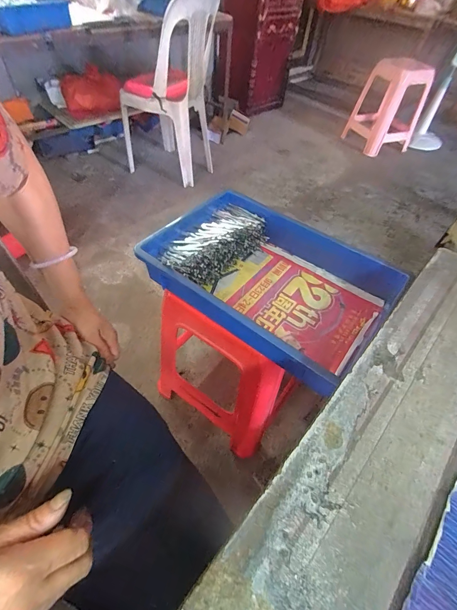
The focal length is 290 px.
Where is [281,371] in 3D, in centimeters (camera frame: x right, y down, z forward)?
(10.3, 13.4, 56.3)

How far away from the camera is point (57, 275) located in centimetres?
39.8

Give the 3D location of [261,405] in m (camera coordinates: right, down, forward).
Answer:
(0.069, 0.216, 0.598)

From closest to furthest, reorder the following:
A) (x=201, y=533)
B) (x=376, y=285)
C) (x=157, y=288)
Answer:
(x=201, y=533)
(x=376, y=285)
(x=157, y=288)

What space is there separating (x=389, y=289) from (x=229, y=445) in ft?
2.016

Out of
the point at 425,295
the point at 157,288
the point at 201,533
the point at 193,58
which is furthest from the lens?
the point at 193,58

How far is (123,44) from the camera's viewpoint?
1.545 meters

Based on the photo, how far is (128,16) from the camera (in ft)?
4.887

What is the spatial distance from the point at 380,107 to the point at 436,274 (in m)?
2.517

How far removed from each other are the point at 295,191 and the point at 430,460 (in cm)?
183.7

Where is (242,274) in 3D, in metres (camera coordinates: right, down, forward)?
(0.028, -0.060, 0.604)

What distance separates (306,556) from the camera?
0.190 m

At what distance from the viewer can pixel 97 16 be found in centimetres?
153.8

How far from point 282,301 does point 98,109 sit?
1.986 m

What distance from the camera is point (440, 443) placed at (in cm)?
25.0

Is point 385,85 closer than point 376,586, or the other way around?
point 376,586

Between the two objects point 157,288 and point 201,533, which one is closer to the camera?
point 201,533

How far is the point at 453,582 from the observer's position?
189 mm

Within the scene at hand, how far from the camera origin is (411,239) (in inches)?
63.10

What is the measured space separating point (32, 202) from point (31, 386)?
0.224 metres

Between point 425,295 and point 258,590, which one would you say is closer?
point 258,590

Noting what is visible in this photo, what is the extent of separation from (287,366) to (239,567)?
11.11 inches

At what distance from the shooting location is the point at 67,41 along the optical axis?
134.1cm
